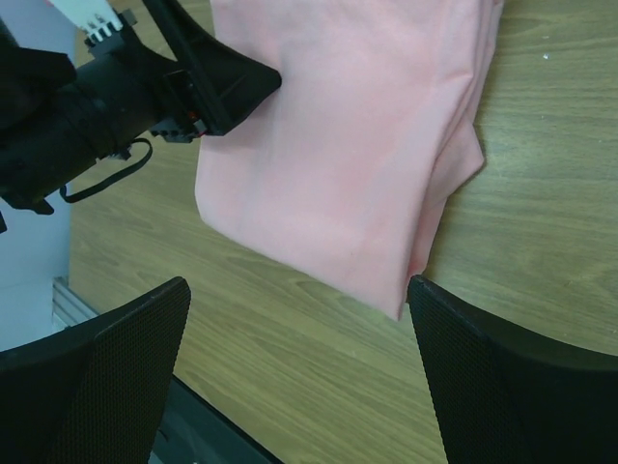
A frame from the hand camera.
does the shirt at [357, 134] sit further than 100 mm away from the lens Yes
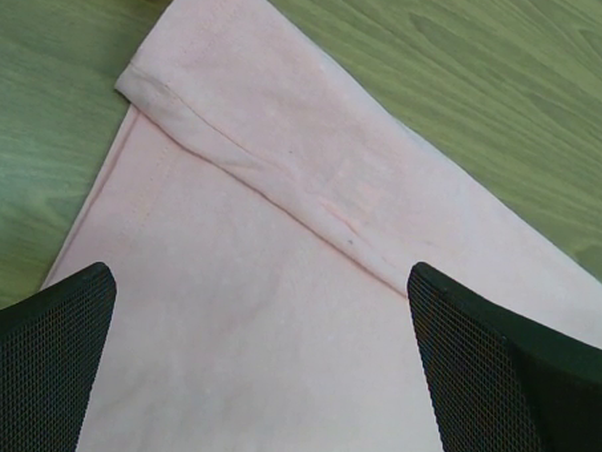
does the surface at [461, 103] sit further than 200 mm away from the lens Yes
